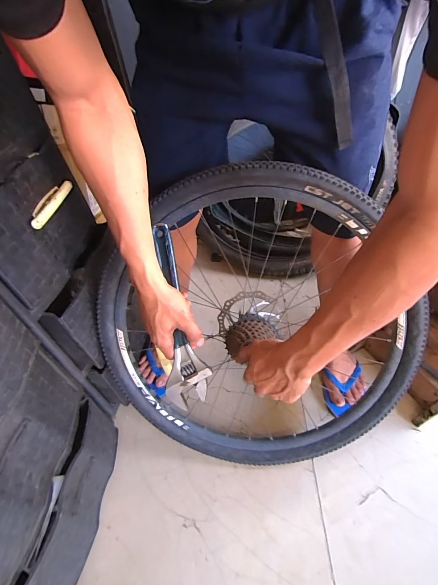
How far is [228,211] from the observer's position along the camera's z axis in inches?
45.65

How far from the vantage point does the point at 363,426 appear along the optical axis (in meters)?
0.61

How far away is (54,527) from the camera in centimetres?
48.0

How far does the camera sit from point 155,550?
603 mm

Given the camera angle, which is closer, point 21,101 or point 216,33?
point 216,33

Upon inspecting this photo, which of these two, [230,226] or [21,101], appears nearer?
[21,101]

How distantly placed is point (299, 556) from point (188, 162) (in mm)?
775

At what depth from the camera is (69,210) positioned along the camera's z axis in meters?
0.60

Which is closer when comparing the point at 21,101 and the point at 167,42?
the point at 167,42

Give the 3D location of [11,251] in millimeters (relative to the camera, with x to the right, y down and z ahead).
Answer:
(-323, -64, 455)

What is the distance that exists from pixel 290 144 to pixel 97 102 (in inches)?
12.08

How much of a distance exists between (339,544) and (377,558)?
6.8 cm

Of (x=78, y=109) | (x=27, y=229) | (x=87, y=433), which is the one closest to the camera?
(x=78, y=109)

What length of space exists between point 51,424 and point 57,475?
3.49 inches

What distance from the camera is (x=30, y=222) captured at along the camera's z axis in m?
0.46

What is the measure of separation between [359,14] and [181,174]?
32.4 centimetres

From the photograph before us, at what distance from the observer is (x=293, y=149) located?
49.8cm

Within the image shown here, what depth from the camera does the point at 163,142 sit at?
49.0 centimetres

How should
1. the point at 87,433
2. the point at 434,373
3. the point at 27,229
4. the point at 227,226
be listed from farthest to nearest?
1. the point at 227,226
2. the point at 434,373
3. the point at 87,433
4. the point at 27,229

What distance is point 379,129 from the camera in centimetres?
46.5

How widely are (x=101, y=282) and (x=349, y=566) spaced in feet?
2.38

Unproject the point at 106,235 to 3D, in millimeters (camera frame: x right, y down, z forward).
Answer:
(-255, -129, 664)

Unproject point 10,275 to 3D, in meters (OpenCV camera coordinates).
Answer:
(-0.326, -0.027, 0.460)
